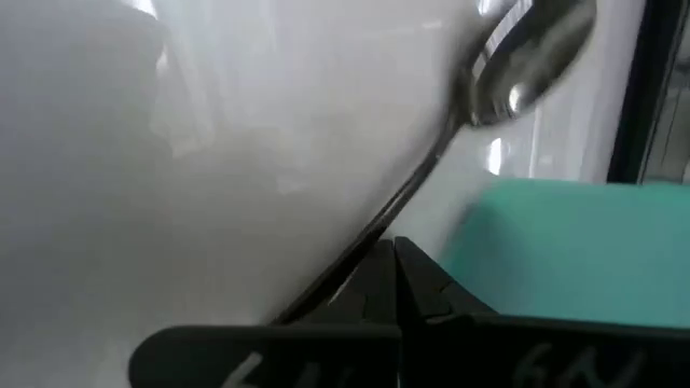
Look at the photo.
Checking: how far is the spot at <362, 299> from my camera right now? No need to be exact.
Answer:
Estimated at 7 cm.
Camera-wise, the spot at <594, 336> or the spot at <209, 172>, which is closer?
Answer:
The spot at <594, 336> is nearer.
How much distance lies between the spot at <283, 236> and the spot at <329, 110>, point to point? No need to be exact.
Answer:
Straight line: 3 cm.
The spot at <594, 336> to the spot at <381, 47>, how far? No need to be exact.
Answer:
Around 7 cm.
